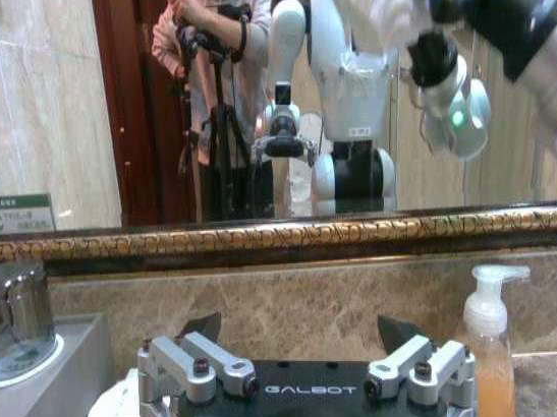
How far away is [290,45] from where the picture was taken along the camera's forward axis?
0.880m

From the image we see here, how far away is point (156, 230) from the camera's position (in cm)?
40.5

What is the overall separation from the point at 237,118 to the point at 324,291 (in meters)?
0.943

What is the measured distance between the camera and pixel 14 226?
410mm

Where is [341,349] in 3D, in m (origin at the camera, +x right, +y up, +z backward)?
(0.083, -0.140, -0.431)

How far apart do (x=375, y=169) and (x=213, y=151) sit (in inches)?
26.08

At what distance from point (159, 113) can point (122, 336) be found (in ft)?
3.989

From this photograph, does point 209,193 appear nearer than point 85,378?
No

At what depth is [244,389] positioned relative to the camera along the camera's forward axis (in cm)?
11.7

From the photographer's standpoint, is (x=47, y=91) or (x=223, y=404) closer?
(x=223, y=404)

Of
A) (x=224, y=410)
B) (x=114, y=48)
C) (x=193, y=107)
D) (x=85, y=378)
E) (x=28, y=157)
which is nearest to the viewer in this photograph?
(x=224, y=410)

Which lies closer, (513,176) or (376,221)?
(376,221)

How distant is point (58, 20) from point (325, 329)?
29.93 inches

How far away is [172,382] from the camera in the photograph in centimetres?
14.3

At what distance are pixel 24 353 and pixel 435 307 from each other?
0.484 metres

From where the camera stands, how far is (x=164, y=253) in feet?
1.345

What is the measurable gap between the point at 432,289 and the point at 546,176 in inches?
72.87

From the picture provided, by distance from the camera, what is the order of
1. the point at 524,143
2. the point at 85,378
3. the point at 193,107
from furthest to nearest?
1. the point at 524,143
2. the point at 193,107
3. the point at 85,378

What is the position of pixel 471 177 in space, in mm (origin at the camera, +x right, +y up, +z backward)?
(1406, 169, -2361)

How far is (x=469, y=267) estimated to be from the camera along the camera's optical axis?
41.0 cm

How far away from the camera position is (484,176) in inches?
88.22

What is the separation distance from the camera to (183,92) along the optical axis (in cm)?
126.0

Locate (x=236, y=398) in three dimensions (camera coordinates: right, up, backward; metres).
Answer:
(-0.015, -0.051, -0.118)
